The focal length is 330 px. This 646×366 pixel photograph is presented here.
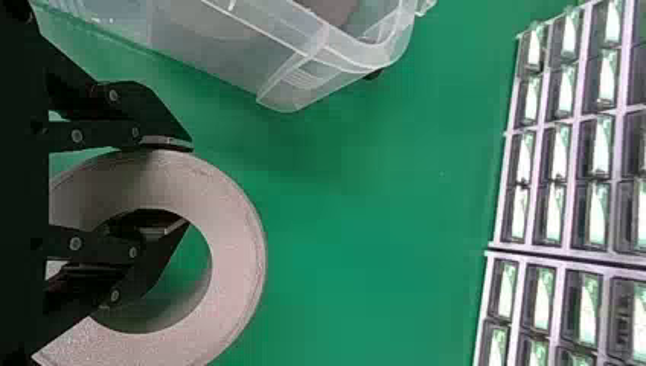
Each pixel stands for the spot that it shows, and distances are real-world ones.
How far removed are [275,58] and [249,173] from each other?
112 mm

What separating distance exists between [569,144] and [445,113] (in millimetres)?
148

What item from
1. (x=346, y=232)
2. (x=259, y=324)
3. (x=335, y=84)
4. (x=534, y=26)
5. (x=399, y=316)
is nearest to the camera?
(x=335, y=84)

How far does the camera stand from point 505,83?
0.482 metres

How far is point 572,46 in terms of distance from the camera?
1.356ft

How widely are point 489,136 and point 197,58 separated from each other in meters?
0.390

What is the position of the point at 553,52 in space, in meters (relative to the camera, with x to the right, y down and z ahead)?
(0.310, -0.180, 0.439)

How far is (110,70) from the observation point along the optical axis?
9.78 inches

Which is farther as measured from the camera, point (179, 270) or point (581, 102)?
point (581, 102)

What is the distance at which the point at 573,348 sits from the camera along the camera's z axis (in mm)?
326

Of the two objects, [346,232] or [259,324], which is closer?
[259,324]

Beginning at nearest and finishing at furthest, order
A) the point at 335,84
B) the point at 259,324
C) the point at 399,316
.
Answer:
the point at 335,84
the point at 259,324
the point at 399,316

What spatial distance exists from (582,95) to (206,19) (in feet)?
1.414

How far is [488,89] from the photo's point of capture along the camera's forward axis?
0.464 metres

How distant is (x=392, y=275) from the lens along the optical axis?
36.7cm

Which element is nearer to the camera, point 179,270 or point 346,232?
point 179,270

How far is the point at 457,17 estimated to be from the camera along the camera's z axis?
1.459 feet

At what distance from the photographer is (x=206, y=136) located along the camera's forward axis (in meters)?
0.280

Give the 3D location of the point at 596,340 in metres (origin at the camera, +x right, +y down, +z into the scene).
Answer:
(0.260, 0.148, 0.311)

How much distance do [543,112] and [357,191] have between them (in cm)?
28.7

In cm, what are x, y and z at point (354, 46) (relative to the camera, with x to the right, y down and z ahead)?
(1.7, -8.0, 18.7)

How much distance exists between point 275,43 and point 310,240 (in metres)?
0.186

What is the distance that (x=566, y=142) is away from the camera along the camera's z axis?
1.292 ft
